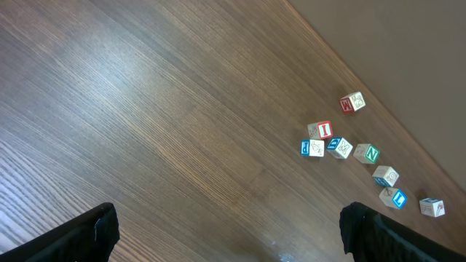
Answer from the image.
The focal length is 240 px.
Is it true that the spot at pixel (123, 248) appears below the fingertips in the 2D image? Yes.
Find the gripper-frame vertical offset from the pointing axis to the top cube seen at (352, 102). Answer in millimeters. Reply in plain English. The TCP, moving up or down in the tool frame to center on the top cube seen at (352, 102), needs to go 78 mm down.
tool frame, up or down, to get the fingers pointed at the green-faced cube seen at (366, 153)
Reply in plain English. For pointing at the green-faced cube seen at (366, 153), the required vertical shift in the gripper frame is down.
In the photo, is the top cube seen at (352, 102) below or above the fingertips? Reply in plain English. In the photo, the top cube seen at (352, 102) is above the fingertips.
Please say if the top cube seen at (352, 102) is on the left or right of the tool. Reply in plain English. To reach the top cube seen at (352, 102), the hand has to go right.
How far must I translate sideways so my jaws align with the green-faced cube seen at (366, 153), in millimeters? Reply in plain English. Seen from the wrist camera, the green-faced cube seen at (366, 153) is offset from the fingertips by 259 mm to the right.
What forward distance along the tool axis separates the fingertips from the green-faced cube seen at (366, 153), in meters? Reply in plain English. Along the gripper's pointing direction, the green-faced cube seen at (366, 153) lies ahead of the fingertips by 0.324 m.
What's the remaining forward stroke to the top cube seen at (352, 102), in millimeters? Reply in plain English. The gripper's remaining advance to be level with the top cube seen at (352, 102) is 368 mm.
